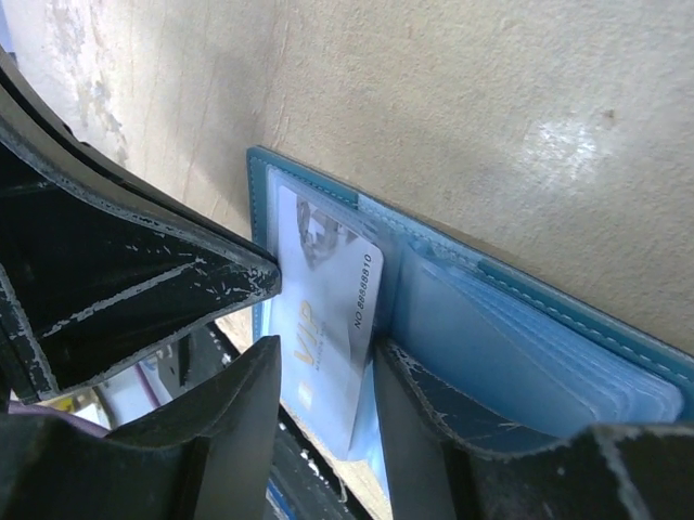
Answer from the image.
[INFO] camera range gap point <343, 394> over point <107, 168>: 2.5 centimetres
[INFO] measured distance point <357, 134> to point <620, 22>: 6.8 centimetres
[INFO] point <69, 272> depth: 12.8 centimetres
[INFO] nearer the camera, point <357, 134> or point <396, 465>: Point <396, 465>
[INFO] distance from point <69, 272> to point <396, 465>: 10.2 centimetres
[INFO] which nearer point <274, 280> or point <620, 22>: Point <620, 22>
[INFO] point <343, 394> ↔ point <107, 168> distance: 10.4 centimetres
